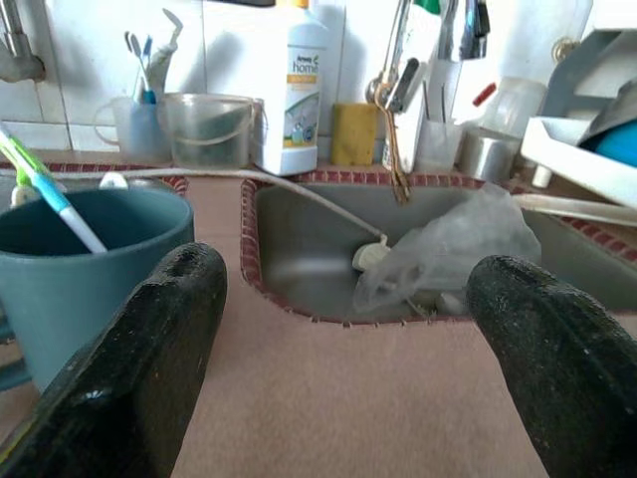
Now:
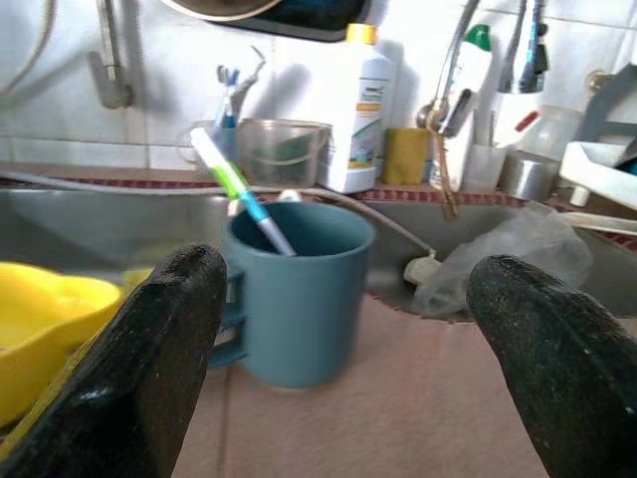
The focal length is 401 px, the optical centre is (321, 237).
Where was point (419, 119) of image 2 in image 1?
[369, 94]
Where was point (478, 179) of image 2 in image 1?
[432, 159]
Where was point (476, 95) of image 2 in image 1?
[424, 65]
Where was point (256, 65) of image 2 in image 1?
[172, 31]
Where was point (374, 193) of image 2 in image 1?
[317, 175]
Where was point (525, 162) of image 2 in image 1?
[483, 140]
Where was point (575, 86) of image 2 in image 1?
[540, 56]
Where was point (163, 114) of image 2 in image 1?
[81, 89]
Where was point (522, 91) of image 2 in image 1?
[461, 57]
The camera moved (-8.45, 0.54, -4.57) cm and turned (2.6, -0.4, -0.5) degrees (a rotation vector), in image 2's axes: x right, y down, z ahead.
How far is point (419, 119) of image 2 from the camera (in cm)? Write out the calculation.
Same point in image 1: (369, 94)
Lens distortion: small
With the camera's turn undone = (369, 94) rotated by (-2.6, 0.4, 0.5) degrees = (372, 115)
Shift in x = 372 - 419 = -47 px
Pixels from centre = 372 - 321 = 51 px
Depth = (focal length × move right - pixels from centre × move ahead) / shift = (401 × (-8.45) - 51 × (-4.57)) / (-47) = (-3388.45 - (-233.07)) / (-47) = -3155.38 / (-47) = 67.1 cm
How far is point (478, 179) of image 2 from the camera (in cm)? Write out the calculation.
Same point in image 1: (432, 159)
Lens distortion: small
With the camera's turn undone = (432, 159) rotated by (-2.6, 0.4, 0.5) degrees = (435, 179)
Shift in x = 435 - 478 = -43 px
Pixels from centre = 435 - 321 = 114 px
Depth = (focal length × move right - pixels from centre × move ahead) / shift = (401 × (-8.45) - 114 × (-4.57)) / (-43) = (-3388.45 - (-520.98)) / (-43) = -2867.47 / (-43) = 66.7 cm
